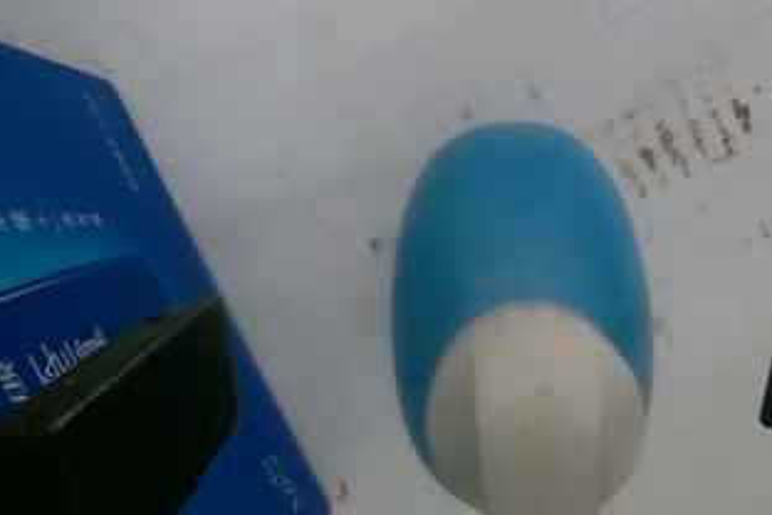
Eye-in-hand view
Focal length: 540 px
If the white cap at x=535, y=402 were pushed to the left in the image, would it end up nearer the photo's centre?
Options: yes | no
yes
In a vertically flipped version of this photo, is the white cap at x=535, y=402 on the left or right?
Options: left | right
right
